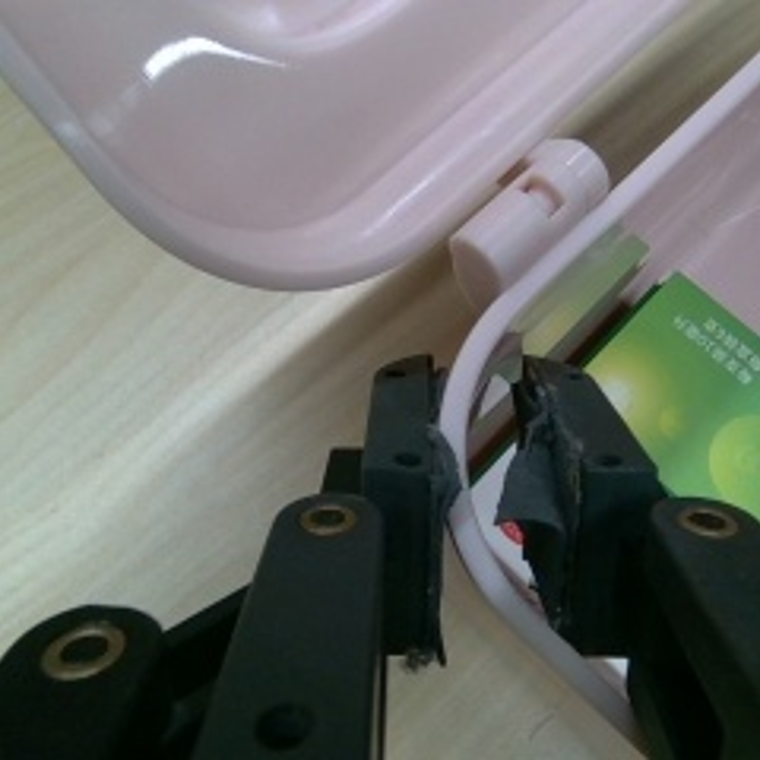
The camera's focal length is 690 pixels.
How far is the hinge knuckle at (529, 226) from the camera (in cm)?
11.3
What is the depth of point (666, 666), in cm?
7.1
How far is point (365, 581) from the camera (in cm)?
6.3
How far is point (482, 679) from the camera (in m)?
0.18
